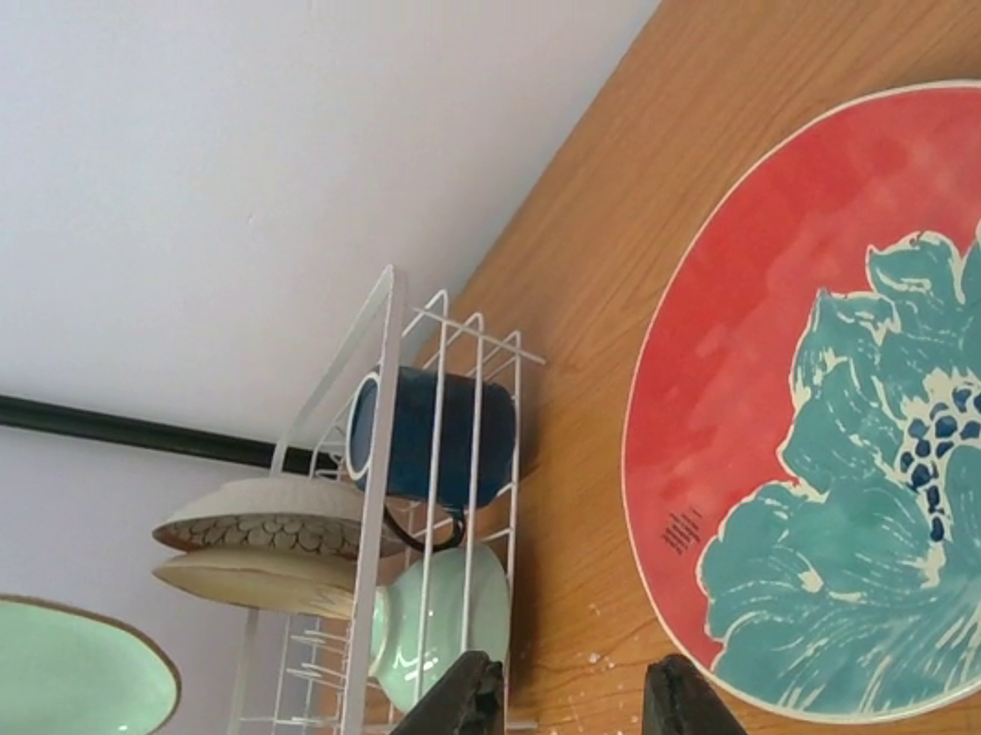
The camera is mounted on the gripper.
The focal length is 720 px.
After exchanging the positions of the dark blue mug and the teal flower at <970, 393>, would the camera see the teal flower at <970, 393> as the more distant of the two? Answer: yes
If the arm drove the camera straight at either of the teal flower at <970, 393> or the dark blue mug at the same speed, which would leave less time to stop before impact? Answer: the teal flower
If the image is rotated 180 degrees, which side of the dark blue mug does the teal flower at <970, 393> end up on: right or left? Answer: left
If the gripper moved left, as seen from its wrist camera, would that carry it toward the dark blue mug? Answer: yes
